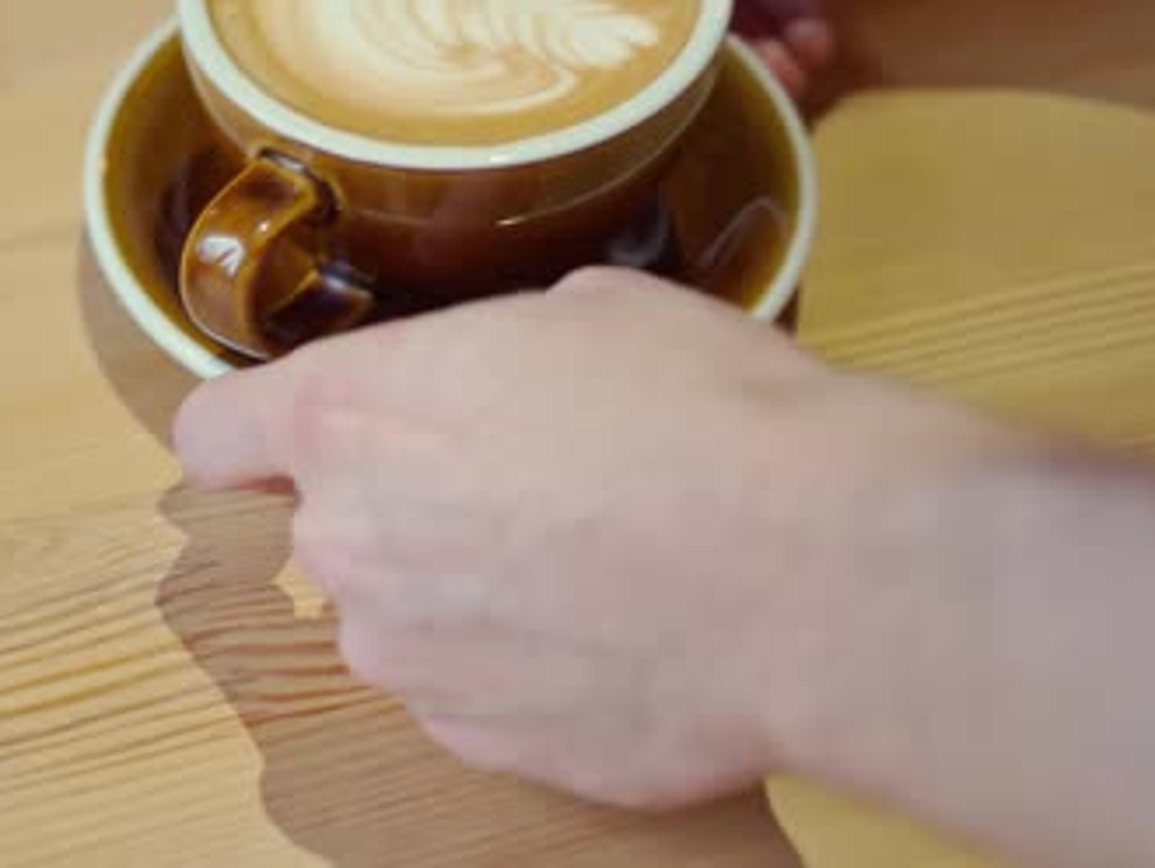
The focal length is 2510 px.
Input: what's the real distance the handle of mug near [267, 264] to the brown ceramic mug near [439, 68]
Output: about 49 millimetres
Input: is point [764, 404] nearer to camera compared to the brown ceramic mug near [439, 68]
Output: yes
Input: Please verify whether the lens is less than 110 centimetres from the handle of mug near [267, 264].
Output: yes
